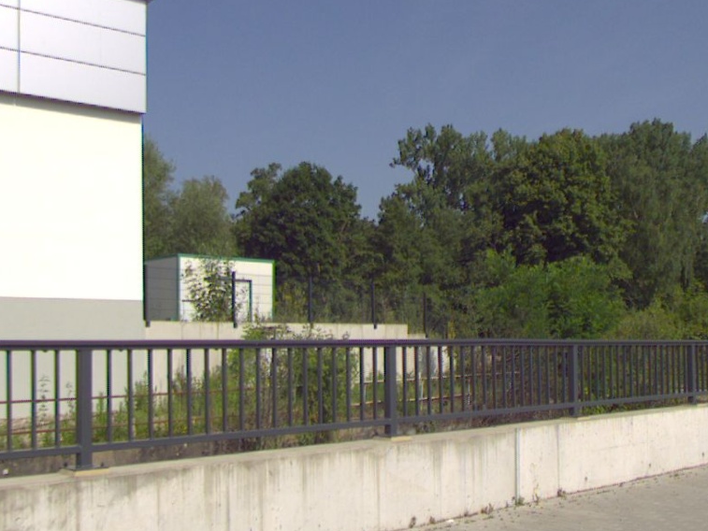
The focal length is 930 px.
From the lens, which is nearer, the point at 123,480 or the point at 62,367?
the point at 123,480

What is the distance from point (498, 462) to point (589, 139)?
243 ft

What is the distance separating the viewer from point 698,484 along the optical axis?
27.5 ft

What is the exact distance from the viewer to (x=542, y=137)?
78.6 m

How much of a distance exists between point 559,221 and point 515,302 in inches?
2048

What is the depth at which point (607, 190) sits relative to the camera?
248ft

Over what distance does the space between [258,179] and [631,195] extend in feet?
104

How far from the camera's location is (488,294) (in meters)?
23.4

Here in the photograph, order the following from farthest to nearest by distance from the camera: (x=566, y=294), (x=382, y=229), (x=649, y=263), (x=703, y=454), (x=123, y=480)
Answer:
1. (x=649, y=263)
2. (x=382, y=229)
3. (x=566, y=294)
4. (x=123, y=480)
5. (x=703, y=454)

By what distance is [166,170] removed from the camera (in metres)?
63.3

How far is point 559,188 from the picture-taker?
75697 millimetres

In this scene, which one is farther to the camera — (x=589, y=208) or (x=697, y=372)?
(x=589, y=208)

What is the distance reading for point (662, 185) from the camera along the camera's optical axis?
258 feet

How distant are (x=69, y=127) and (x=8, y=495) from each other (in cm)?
755

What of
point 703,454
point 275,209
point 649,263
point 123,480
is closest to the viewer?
point 703,454

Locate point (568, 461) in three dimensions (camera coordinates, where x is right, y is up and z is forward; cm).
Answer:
(187, -165, 801)

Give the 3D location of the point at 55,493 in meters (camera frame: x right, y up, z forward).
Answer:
(-4.19, -3.09, 12.87)

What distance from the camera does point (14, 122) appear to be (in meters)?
16.9

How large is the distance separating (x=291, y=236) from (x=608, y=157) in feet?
93.1

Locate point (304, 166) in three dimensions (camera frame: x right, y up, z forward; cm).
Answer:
(-359, 687, 6815)

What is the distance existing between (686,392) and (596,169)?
6825 cm

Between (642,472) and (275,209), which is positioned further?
(275,209)

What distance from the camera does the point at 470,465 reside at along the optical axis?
7.07m
